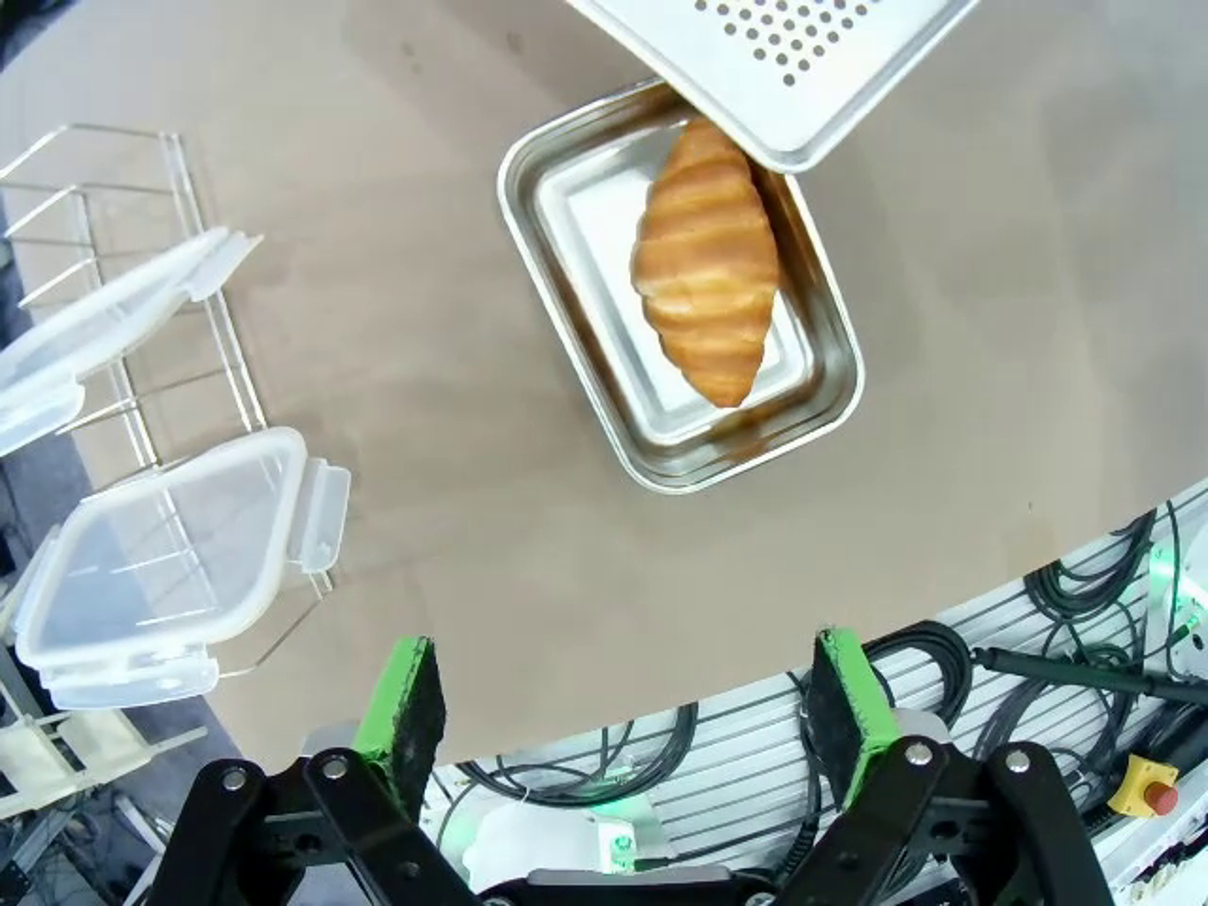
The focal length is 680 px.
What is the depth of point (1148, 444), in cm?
38.1
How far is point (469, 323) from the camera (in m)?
0.361
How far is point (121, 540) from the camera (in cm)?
33.4
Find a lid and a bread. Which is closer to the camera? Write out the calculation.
Lid: at (34, 404), depth ≈ 20.4 cm
Bread: at (706, 272), depth ≈ 31.3 cm
Compare the depths: 20.4 < 31.3
Closer to the camera: lid
